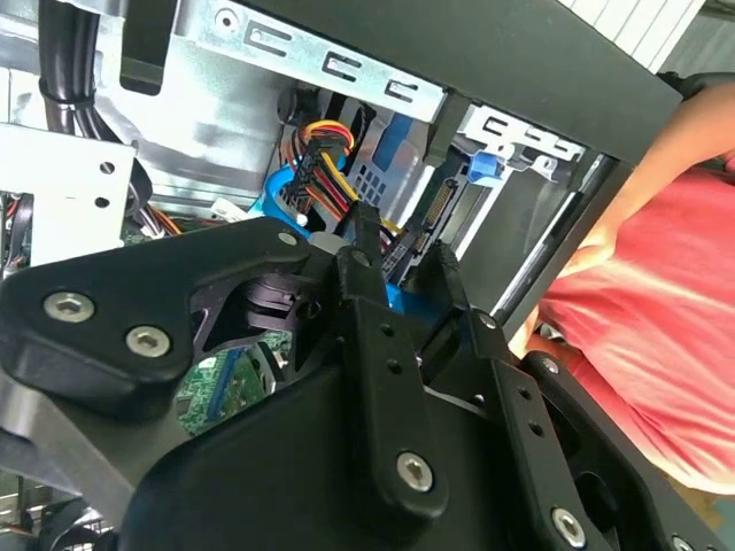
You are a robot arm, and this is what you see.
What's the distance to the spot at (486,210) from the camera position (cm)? 21.9 cm.
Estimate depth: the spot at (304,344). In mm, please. 110 mm.
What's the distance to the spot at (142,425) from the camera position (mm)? 65 mm.
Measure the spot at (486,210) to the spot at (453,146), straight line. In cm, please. 3.9 cm.
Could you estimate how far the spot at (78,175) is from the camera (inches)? 4.5 in.
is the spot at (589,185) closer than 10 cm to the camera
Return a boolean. False
